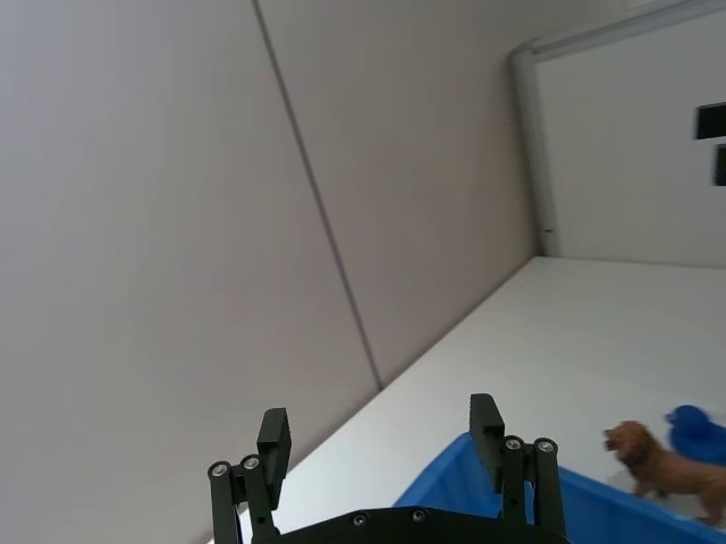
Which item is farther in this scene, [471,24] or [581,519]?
[471,24]

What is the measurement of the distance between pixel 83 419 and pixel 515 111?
71.1cm

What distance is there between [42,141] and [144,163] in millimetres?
69

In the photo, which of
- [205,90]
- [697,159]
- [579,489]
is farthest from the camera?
[697,159]

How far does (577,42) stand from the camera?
0.615 m

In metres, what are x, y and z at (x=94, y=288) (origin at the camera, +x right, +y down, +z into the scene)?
(-0.209, 0.018, 0.343)

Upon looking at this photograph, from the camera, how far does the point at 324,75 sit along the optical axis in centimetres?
48.3

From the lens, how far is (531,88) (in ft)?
2.265

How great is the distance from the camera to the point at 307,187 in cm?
47.6

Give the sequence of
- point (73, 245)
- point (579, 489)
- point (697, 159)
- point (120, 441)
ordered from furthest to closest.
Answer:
point (697, 159) > point (120, 441) > point (73, 245) > point (579, 489)

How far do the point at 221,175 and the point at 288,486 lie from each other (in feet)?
1.034

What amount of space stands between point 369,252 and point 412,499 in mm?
292

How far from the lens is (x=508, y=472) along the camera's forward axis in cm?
14.2

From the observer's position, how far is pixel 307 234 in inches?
18.90

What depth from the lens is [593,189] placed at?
68.4 centimetres

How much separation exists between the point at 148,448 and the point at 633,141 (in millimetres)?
692

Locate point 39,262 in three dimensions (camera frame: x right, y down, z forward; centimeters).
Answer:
(-23.4, -0.2, 31.8)

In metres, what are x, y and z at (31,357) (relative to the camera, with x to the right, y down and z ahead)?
(-0.239, 0.066, 0.317)

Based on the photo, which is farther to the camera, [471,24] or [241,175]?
[471,24]

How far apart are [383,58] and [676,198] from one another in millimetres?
443

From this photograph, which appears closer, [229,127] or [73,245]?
[73,245]

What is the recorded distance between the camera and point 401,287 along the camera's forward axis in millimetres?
584

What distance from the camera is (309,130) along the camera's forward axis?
47.4cm
